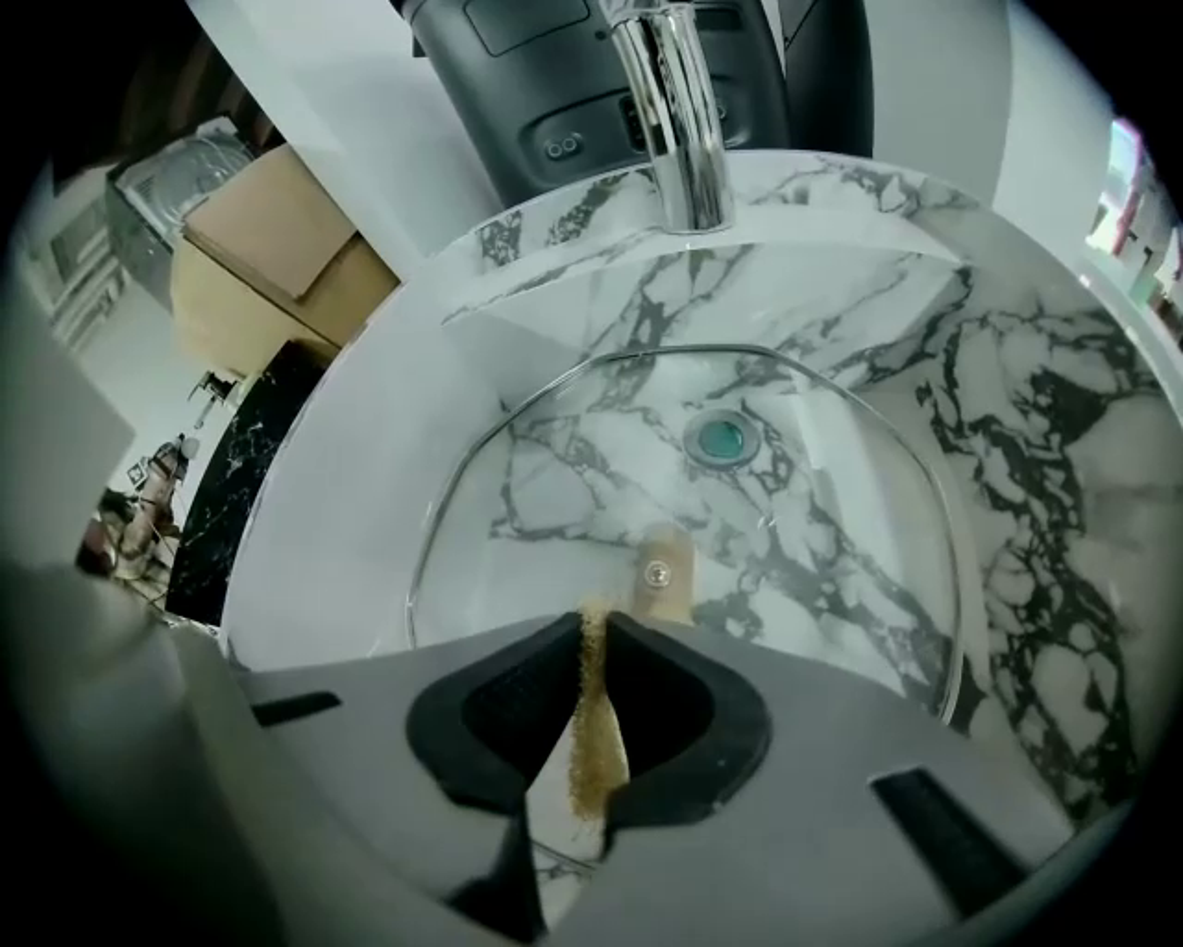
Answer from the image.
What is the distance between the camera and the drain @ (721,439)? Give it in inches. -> 8.2 inches.
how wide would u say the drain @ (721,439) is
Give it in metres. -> 0.061 metres.
